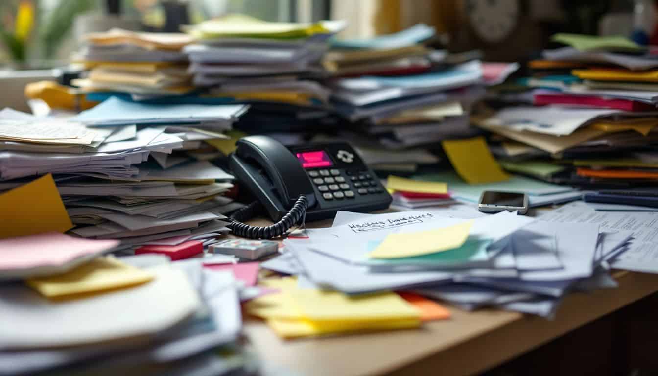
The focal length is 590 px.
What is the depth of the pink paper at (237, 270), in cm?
64.4
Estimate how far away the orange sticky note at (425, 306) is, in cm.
56.8
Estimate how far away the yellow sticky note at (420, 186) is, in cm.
102.7
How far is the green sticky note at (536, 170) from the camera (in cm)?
113.8
